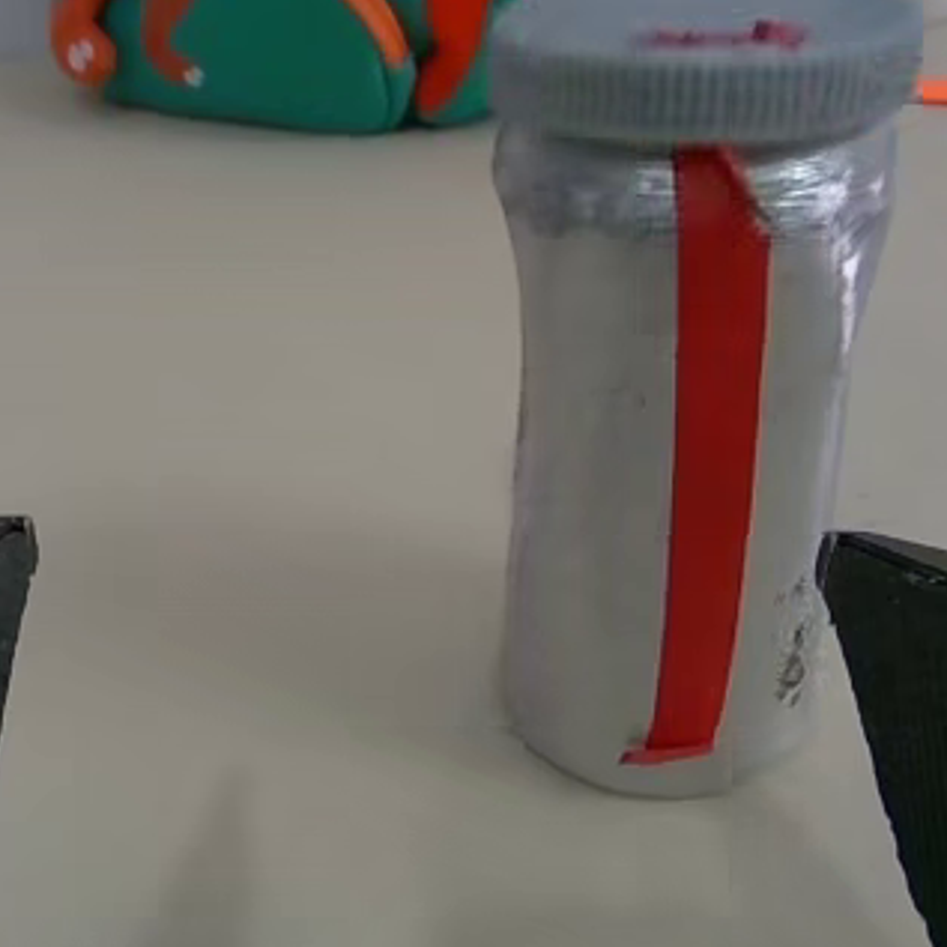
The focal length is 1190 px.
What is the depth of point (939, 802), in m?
0.083
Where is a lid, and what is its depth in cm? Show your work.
Location: (745, 55)
Endpoints: (491, 55), (921, 55)
Span in pixels = 921 - 491 = 430 px
Real span: about 4.8 cm
Distance from the camera = focal length * real span / span in pixels = 1190 * 4.8 / 430 = 13.3 cm
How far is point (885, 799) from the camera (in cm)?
9.1
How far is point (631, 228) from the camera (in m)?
0.132
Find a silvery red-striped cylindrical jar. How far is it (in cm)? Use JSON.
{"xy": [697, 112], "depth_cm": 12.8}
